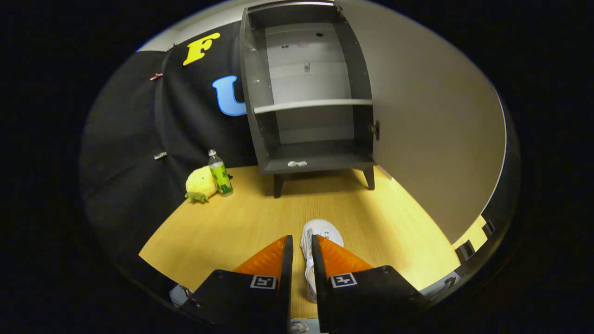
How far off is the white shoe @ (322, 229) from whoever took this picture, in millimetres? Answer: 294
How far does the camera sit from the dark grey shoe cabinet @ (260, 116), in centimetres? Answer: 41.1
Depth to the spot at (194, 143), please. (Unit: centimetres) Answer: 73.4
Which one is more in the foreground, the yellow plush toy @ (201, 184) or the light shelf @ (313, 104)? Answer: light shelf
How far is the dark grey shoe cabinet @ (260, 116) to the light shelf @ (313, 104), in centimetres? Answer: 16.3
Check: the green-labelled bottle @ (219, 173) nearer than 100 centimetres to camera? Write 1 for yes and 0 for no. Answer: 1
